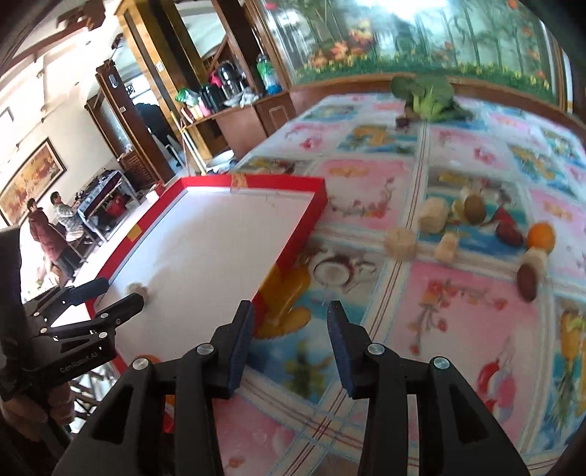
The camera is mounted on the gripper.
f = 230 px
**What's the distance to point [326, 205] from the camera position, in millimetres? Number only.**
229

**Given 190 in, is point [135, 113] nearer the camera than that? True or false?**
true

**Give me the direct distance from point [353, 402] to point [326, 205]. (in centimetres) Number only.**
18

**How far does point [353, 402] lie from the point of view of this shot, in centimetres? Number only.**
10

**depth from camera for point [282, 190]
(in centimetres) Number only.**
25

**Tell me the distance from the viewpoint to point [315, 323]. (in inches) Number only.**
6

